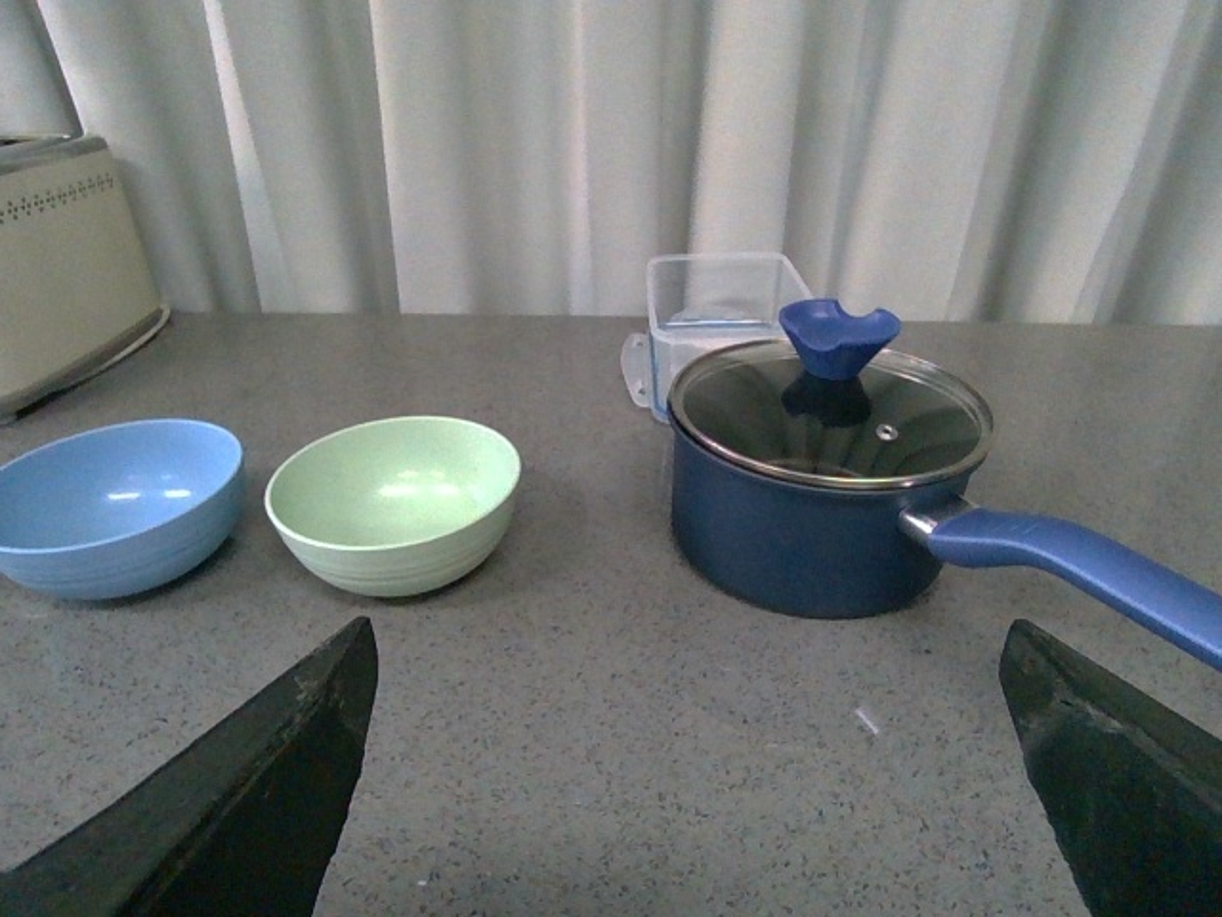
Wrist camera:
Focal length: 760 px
1. Going by the photo, to move the blue bowl at (121,507) to where the green bowl at (392,507) is, would you go right or left?
1: left
2: right
2
2. Horizontal position check: is the green bowl at (392,507) right or left of the pot at (842,497) in the image?
1: left
2: right
1
3. The green bowl at (392,507) narrower than 3 inches?
1: Yes
2: No
2
